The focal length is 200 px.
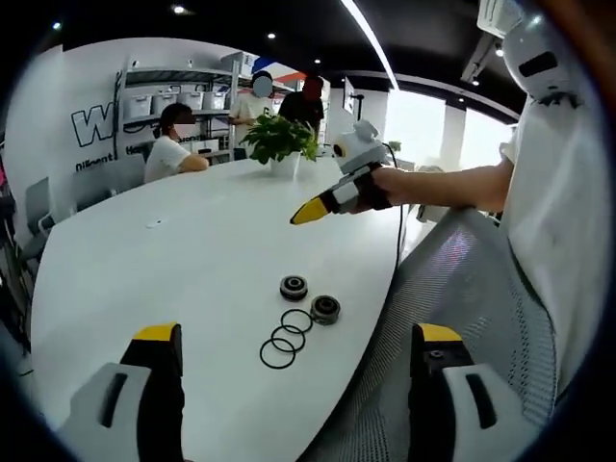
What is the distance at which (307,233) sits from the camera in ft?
1.599

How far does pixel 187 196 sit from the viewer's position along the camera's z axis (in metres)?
0.665

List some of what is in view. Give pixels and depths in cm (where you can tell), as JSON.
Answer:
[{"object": "wheels", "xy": [295, 288], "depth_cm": 29.8}, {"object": "potted plant", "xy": [278, 143], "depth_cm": 86.3}, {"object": "rings", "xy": [287, 338]}]

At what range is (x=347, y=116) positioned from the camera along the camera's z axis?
4.856m

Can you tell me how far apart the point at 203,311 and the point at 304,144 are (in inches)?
32.81

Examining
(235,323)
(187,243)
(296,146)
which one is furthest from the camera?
(296,146)

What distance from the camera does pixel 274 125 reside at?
2.789 feet

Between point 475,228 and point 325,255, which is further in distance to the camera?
point 325,255

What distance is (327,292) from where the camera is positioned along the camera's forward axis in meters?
0.320

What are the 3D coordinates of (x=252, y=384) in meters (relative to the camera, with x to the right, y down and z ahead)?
(-0.057, 0.167, 0.176)

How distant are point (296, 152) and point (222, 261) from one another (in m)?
0.719

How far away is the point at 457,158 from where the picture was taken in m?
4.007

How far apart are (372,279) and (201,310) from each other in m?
0.294

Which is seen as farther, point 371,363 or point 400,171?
point 400,171

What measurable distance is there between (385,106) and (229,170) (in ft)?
17.630

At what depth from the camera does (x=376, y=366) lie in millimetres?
208

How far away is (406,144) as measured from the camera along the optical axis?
15.005 feet

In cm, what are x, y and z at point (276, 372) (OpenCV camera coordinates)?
(-3.1, 15.8, 19.4)
